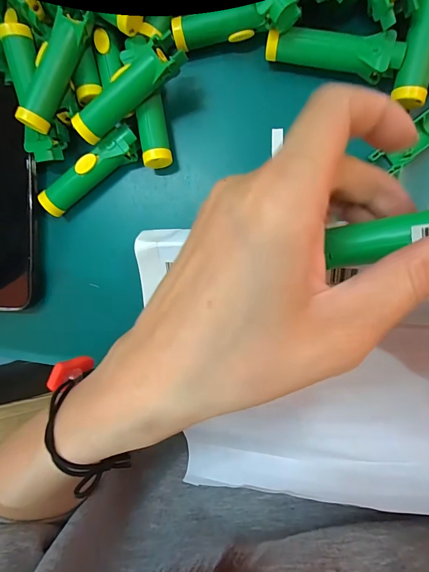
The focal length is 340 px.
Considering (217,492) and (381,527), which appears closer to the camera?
(381,527)

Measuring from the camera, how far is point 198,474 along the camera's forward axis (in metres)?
0.276

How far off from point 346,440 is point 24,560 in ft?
0.656

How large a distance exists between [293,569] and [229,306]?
175 mm

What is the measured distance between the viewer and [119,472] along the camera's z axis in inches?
10.99

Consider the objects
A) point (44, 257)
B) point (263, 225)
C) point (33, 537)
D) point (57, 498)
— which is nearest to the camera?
point (263, 225)

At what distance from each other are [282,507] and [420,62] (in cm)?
30.8

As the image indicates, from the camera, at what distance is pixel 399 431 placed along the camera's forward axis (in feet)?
0.735

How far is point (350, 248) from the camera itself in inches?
6.20

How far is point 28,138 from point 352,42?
21.7 centimetres

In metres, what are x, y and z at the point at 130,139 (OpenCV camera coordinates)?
(-0.056, -0.098, 0.227)

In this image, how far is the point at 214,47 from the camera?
0.749ft

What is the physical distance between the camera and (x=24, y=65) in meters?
0.221

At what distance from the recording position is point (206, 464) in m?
0.274

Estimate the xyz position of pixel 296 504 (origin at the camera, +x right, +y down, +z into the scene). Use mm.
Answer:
(61, 163, 253)

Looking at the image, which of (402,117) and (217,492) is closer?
(402,117)

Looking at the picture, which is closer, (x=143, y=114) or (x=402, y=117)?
(x=402, y=117)

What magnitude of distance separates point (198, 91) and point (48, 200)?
5.31 inches

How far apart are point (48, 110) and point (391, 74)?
217 millimetres

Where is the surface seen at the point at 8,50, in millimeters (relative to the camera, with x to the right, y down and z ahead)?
(-132, -151, 217)

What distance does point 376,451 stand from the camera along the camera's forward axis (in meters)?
0.226

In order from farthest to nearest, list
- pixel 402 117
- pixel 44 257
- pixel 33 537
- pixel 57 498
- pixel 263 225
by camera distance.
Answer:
pixel 44 257, pixel 57 498, pixel 33 537, pixel 402 117, pixel 263 225

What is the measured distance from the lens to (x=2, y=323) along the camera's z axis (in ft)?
0.854
